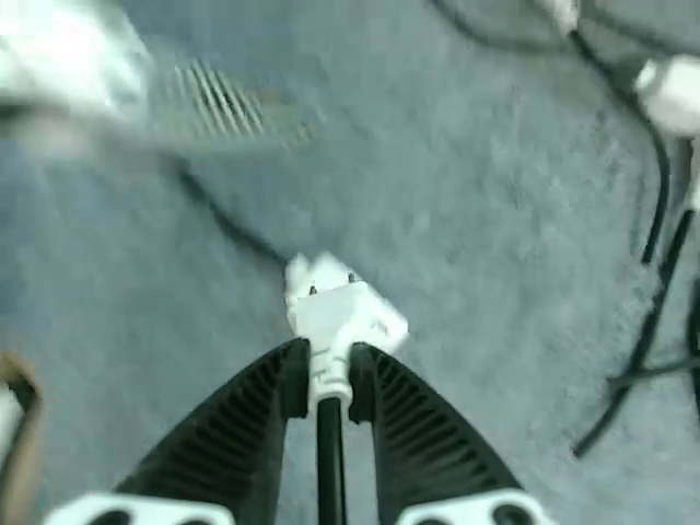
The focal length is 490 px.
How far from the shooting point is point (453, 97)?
240mm

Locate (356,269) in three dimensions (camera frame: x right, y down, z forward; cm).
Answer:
(-0.3, 0.3, 22.6)

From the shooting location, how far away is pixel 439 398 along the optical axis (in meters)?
0.10

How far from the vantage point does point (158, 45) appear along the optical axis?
0.24m

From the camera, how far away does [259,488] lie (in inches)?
3.33

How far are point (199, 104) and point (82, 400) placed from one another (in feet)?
0.47

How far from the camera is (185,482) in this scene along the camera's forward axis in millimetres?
80

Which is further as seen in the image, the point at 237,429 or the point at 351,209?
the point at 351,209

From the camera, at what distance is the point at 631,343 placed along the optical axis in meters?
0.23

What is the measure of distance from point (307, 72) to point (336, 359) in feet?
0.54

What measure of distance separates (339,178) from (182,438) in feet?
0.53

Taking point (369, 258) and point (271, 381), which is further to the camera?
point (369, 258)

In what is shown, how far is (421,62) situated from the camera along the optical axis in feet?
0.80

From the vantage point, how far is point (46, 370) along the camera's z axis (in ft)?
0.70

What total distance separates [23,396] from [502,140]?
244 millimetres

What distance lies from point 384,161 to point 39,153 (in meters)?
0.16

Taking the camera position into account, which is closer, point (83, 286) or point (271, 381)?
point (271, 381)

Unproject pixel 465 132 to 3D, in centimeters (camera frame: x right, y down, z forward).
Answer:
(4.9, -6.3, 23.8)

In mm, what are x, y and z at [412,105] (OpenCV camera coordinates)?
(24, -76, 239)

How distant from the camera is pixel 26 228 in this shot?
22.2 centimetres

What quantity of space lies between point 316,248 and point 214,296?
5.0cm
